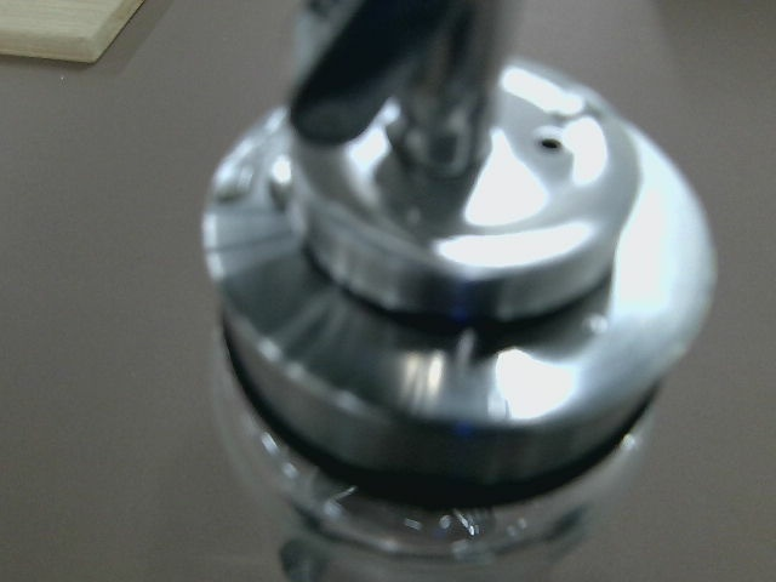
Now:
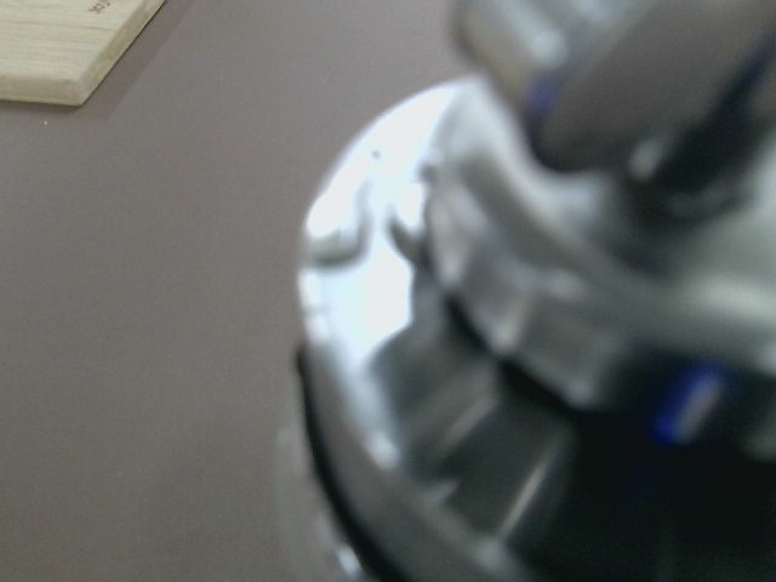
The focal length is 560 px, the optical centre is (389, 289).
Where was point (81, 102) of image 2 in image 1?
[94, 59]
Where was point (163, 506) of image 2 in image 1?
[168, 400]
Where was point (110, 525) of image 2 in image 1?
[124, 413]
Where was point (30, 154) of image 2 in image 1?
[49, 106]
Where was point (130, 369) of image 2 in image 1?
[140, 291]
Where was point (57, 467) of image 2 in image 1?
[78, 367]
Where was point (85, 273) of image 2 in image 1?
[100, 210]
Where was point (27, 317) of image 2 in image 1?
[50, 246]
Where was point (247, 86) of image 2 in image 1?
[248, 46]
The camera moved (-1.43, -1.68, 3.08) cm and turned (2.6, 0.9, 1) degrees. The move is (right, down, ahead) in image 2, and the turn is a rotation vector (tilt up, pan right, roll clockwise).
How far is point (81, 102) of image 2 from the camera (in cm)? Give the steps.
Same point in image 1: (94, 59)
Lens distortion: small
With the camera's turn undone = (94, 59) rotated by (-2.6, -0.9, -1) degrees = (84, 92)
Shift in y = 92 - 102 = -10 px
Pixels from centre = 92 - 289 = -197 px
Depth = (focal length * move down - pixels from centre * move ahead) / shift = (560 * (-1.68) - (-197) * 3.08) / (-10) = (-940.8 - (-606.76)) / (-10) = -334.04 / (-10) = 33.4 cm
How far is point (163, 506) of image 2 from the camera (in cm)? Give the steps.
Same point in image 1: (168, 400)
Lens distortion: small
With the camera's turn undone = (168, 400) rotated by (-2.6, -0.9, -1) degrees = (158, 431)
Shift in y = 431 - 506 = -75 px
Pixels from centre = 431 - 289 = 142 px
Depth = (focal length * move down - pixels from centre * move ahead) / shift = (560 * (-1.68) - 142 * 3.08) / (-75) = (-940.8 - 437.36) / (-75) = -1378.16 / (-75) = 18.4 cm
